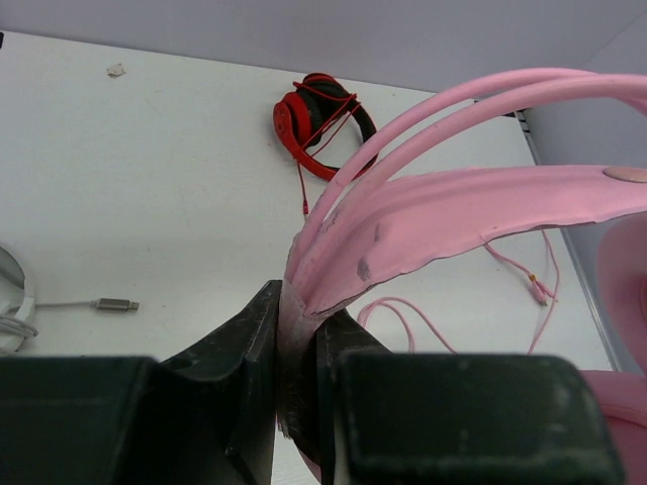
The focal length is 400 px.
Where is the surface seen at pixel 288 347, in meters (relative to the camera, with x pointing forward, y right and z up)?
(0.106, -0.007, -0.027)

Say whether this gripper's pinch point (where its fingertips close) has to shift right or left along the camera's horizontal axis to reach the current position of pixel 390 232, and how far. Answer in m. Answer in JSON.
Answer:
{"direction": "right", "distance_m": 0.024}

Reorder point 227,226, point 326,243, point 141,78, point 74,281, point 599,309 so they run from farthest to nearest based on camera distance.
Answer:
point 599,309, point 141,78, point 227,226, point 74,281, point 326,243

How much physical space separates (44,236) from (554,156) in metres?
0.99

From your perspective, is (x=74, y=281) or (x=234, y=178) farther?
(x=234, y=178)

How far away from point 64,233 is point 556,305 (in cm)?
81.1

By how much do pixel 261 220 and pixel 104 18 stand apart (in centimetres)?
38.8

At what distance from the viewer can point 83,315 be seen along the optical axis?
48.5 centimetres

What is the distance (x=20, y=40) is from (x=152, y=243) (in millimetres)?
379

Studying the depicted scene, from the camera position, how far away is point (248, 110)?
674mm

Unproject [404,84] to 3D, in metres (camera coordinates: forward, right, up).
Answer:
(0.813, 0.183, 0.334)

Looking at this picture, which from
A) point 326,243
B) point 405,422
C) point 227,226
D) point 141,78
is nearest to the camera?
point 405,422

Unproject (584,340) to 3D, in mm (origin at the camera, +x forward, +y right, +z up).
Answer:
(717, 491, -171)

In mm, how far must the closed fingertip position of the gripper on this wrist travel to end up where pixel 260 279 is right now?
430

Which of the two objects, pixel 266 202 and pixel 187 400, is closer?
pixel 187 400

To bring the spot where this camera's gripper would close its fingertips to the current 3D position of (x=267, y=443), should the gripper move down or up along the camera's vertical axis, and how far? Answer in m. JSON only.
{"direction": "down", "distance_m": 0.034}

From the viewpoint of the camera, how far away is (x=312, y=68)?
2.435 feet

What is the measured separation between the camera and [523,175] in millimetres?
99

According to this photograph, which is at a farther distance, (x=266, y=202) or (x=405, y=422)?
(x=266, y=202)

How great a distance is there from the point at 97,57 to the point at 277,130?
1.006 ft

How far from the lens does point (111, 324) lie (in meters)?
0.49

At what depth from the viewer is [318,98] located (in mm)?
631

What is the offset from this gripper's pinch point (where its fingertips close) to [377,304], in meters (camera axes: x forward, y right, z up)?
(0.466, 0.101, -0.073)

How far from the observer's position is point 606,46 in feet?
2.58

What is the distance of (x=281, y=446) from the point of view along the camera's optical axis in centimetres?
49.9

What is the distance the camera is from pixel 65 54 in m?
0.61

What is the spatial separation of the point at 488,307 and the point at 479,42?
490 millimetres
